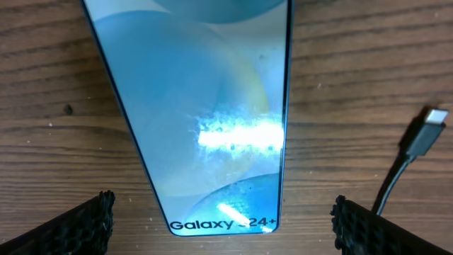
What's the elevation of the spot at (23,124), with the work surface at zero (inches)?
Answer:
Its height is 0.0 inches.
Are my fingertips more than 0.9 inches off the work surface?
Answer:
yes
